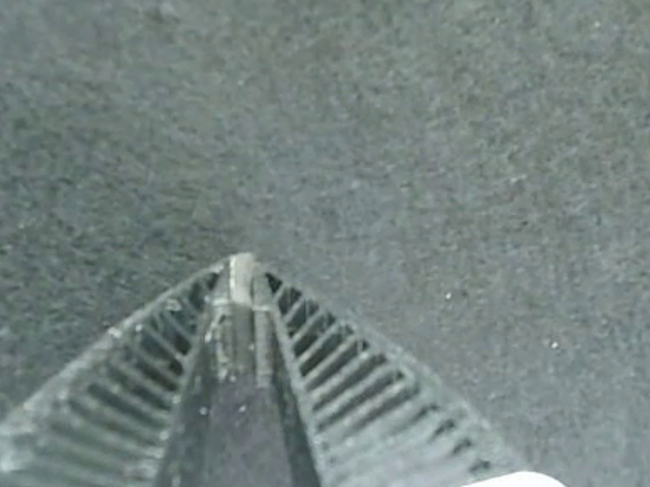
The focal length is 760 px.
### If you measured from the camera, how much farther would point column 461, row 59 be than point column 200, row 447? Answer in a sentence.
Along the optical axis, point column 461, row 59 is offset behind point column 200, row 447 by 2.5 cm.

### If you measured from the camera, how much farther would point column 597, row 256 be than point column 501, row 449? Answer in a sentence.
Along the optical axis, point column 597, row 256 is offset behind point column 501, row 449 by 4.7 cm.

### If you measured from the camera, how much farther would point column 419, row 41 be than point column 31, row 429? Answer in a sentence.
Along the optical axis, point column 419, row 41 is offset behind point column 31, row 429 by 3.7 cm.

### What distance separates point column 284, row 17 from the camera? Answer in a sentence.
Seen from the camera, point column 284, row 17 lies at a depth of 12.7 cm.

